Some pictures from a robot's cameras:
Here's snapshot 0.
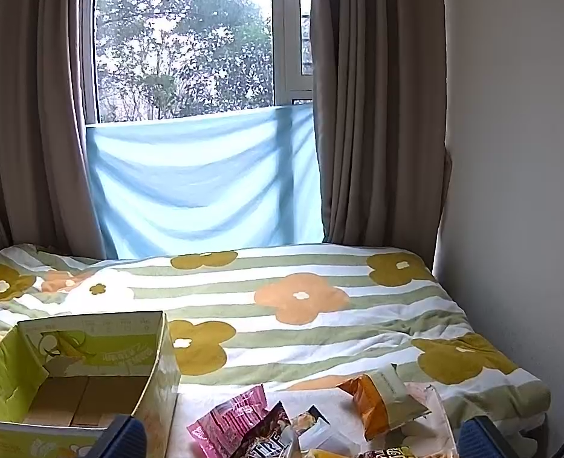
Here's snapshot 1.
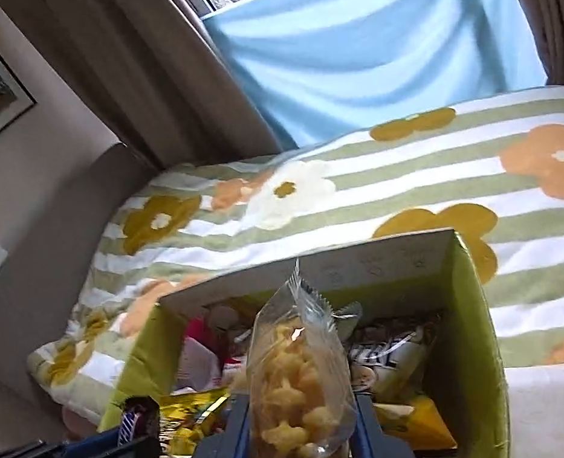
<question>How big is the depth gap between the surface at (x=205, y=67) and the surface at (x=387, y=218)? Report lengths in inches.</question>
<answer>20.4</answer>
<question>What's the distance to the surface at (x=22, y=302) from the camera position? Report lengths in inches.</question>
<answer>39.6</answer>
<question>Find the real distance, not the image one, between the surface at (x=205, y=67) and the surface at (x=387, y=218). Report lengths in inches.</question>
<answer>37.4</answer>
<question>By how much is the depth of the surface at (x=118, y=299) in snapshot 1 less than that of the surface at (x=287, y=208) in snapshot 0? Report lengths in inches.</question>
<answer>30.7</answer>
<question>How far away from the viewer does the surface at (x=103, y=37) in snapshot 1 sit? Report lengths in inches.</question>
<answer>48.8</answer>
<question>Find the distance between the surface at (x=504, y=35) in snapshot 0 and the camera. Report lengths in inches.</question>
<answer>36.8</answer>
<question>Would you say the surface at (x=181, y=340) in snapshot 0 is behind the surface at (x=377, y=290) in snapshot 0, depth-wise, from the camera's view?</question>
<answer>no</answer>
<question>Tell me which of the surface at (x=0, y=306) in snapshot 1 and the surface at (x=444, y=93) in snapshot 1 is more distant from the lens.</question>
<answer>surface at (x=444, y=93) in snapshot 1</answer>
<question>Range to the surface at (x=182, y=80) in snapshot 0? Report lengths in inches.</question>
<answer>63.8</answer>
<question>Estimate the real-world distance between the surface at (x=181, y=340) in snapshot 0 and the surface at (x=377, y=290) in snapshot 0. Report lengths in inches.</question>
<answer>25.7</answer>
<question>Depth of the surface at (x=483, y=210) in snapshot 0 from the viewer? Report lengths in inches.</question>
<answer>46.5</answer>
